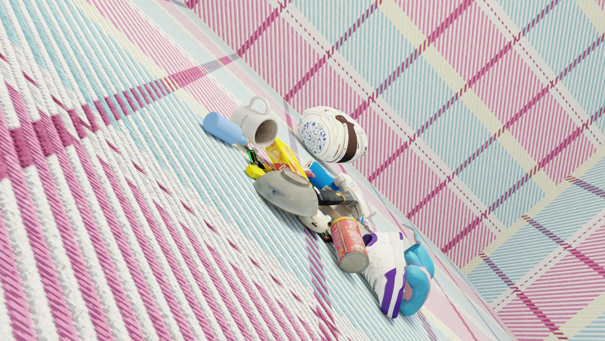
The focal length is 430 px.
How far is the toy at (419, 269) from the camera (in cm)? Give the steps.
Edges: (414, 227), (410, 315)
True size ~ 22.2 cm
Apparent size = sqrt((414 - 410)**2 + (315 - 227)**2) = 88 px
Distance from the camera = focal length * true size / apparent size = 430 * 22.2 / 88 = 108.5 cm
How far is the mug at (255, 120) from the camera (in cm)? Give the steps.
Edges: (238, 106), (270, 144)
True size ~ 12.7 cm
Apparent size = sqrt((270 - 238)**2 + (144 - 106)**2) = 50 px
Distance from the camera = focal length * true size / apparent size = 430 * 12.7 / 50 = 109.2 cm
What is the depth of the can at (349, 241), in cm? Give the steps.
Edges: (340, 217), (356, 272)
True size ~ 13.0 cm
Apparent size = sqrt((356 - 340)**2 + (272 - 217)**2) = 57 px
Distance from the camera = focal length * true size / apparent size = 430 * 13.0 / 57 = 98.1 cm
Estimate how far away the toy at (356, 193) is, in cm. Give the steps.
Edges: (336, 175), (367, 218)
True size ~ 20.1 cm
Apparent size = sqrt((367 - 336)**2 + (218 - 175)**2) = 53 px
Distance from the camera = focal length * true size / apparent size = 430 * 20.1 / 53 = 163.1 cm
